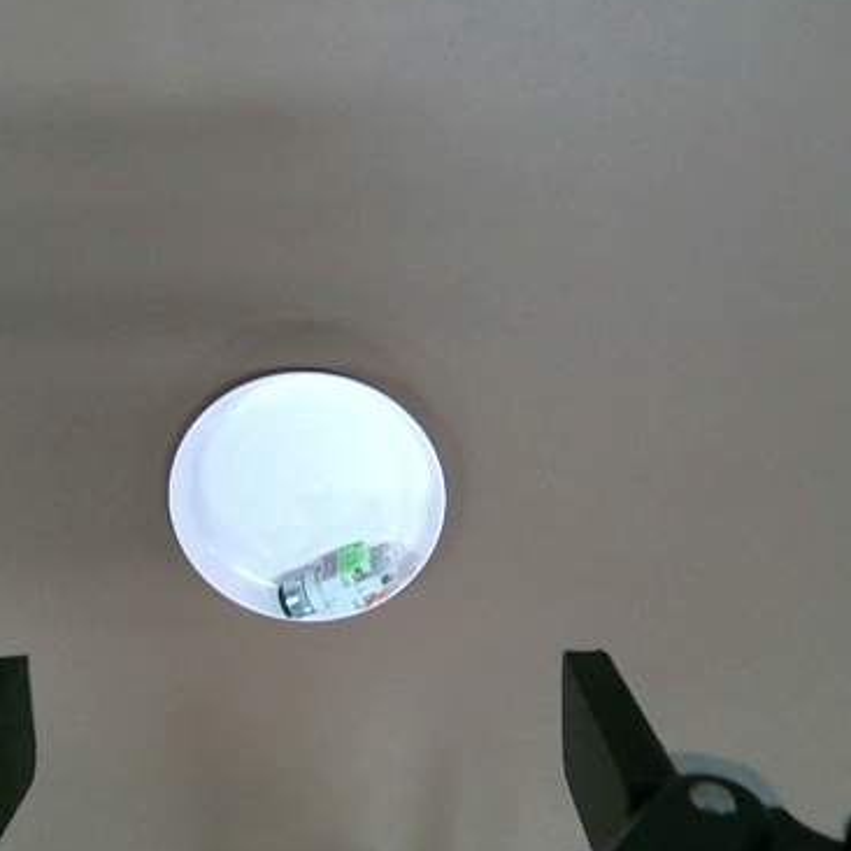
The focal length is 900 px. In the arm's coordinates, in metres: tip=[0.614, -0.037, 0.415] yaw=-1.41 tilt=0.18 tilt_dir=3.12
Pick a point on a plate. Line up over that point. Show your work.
Plate: at (301, 468)
Where the gripper would land: (352, 245)
Error right in the image ≈ -0.038 m
Error up in the image ≈ -0.151 m
Image right, in the arm's axes = (cos(yaw), sin(yaw)) = (cos(-1.41), sin(-1.41)) = (0.160, -0.987)
Image up, in the arm's axes = (-sin(yaw), cos(yaw)) = (0.987, 0.160)
Move = error right · image right + error up · image up = -0.038 · (0.160, -0.987) + (-0.151) · (0.987, 0.160) = (-0.155, 0.013) m
Target = tip + move = (0.614, -0.037) + (-0.155, 0.013) = (0.459, -0.024) m
Distance to move = √((-0.155)² + 0.013²) = 0.156 m
Lined up before moving (within 0.02 m)? 0.156 ≥ 0.02, so no
